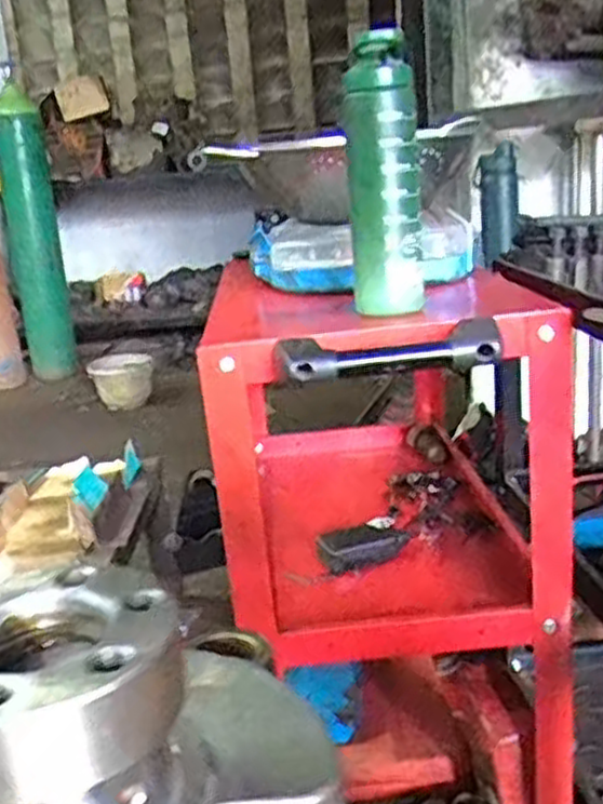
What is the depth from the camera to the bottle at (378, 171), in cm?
80.4
